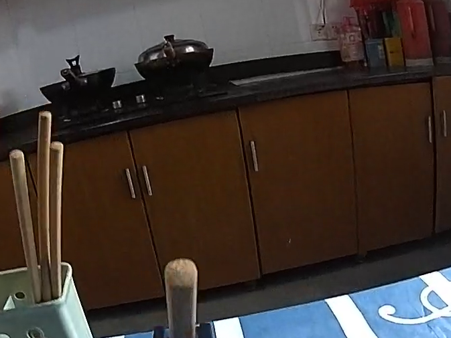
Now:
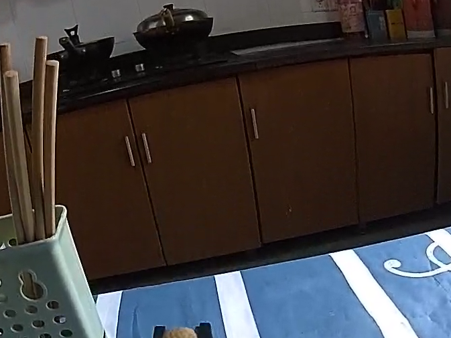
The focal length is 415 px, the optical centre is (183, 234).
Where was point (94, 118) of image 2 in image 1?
[96, 150]
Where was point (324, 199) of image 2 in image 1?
[323, 230]
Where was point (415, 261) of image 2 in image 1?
[409, 307]
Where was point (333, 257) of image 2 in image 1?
[329, 304]
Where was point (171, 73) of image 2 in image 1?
[171, 106]
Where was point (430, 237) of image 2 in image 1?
[424, 281]
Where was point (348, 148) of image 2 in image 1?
[347, 179]
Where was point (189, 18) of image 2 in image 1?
[189, 49]
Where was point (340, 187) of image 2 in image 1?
[339, 218]
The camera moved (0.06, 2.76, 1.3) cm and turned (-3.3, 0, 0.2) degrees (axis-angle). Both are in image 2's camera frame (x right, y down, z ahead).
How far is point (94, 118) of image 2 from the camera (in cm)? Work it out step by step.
Match in image 1: (96, 150)
Lens distortion: too large to triangulate
Depth ≈ 137.7 cm
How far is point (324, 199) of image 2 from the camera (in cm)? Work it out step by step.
Match in image 1: (323, 230)
Lens distortion: too large to triangulate
Depth ≈ 154.9 cm
